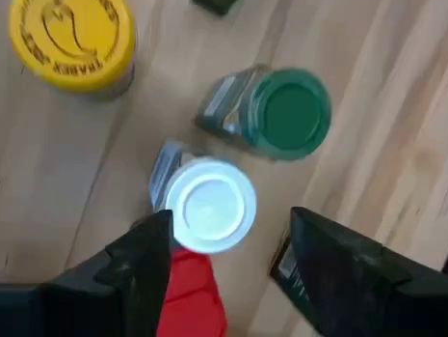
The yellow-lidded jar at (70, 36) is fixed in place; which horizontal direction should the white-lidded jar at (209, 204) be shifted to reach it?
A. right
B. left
B.
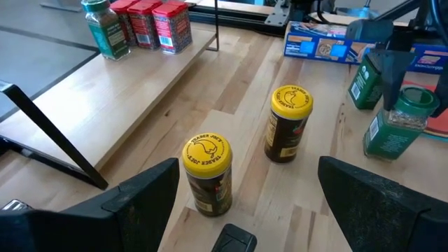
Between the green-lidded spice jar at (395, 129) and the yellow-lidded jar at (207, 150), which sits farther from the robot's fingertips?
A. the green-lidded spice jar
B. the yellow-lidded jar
A.
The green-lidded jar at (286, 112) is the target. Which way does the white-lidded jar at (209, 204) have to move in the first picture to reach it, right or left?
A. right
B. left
A.
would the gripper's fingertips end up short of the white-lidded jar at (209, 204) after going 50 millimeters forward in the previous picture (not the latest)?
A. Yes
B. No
B.
